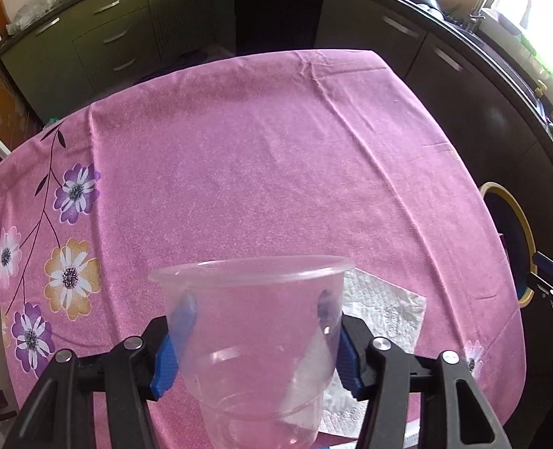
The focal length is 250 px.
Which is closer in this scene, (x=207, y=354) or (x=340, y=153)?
(x=207, y=354)

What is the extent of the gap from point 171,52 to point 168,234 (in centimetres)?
162.7

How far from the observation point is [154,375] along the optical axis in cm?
6.3

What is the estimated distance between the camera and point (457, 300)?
0.189 metres

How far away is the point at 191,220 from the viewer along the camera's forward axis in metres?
0.192

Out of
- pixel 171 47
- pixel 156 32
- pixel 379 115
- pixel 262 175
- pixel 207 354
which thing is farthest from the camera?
pixel 171 47

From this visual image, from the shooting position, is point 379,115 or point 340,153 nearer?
point 340,153

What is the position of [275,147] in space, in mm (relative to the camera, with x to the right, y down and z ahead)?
(0, -72, 228)

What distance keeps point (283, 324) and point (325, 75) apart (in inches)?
11.82

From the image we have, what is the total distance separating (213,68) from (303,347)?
0.283 meters

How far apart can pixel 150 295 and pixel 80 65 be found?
5.057 ft

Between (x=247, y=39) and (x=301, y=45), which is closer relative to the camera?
(x=301, y=45)

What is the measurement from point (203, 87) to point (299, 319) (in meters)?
0.254

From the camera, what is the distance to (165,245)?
181 mm

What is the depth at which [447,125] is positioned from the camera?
0.573 meters

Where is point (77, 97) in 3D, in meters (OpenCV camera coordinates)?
(-1.174, -0.793, 0.997)

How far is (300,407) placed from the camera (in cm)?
8.0

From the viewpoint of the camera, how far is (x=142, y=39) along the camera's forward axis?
1003 millimetres

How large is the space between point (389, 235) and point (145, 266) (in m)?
0.207

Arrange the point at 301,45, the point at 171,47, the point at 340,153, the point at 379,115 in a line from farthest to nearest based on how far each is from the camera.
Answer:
the point at 171,47, the point at 301,45, the point at 379,115, the point at 340,153

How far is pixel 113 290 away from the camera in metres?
0.161

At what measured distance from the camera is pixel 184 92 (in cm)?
22.9

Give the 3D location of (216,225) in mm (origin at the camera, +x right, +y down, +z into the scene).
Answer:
(-47, 0, 192)
